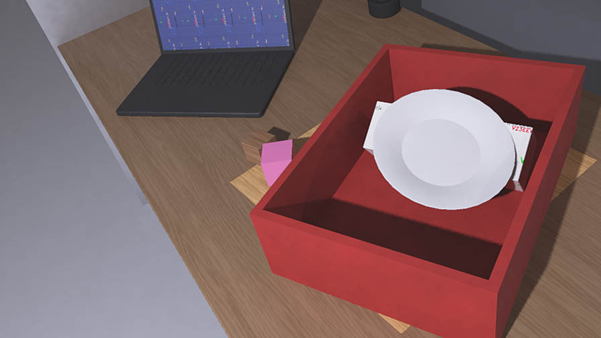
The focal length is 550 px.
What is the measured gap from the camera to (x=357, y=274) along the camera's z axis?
64.2 centimetres

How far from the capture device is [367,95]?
2.837 ft

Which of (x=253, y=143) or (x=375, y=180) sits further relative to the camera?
(x=253, y=143)

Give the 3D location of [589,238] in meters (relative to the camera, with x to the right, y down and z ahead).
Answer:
(0.364, 0.087, 0.696)

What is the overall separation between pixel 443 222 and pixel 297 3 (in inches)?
31.45

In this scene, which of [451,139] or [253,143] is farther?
[253,143]

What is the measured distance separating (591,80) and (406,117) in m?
0.520

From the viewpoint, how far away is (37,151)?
7.381 feet

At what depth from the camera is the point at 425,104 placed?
0.761 metres

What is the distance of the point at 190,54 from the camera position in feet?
4.107

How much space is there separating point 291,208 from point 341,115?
16.2 cm

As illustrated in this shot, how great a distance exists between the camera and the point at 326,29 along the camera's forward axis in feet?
4.041

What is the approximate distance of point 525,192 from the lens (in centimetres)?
61.6

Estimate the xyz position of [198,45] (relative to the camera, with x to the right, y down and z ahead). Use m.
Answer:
(-0.229, -0.277, 1.241)

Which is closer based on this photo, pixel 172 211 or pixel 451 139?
pixel 451 139

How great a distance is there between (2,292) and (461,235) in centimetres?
151.5

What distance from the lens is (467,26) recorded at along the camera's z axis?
1286 mm
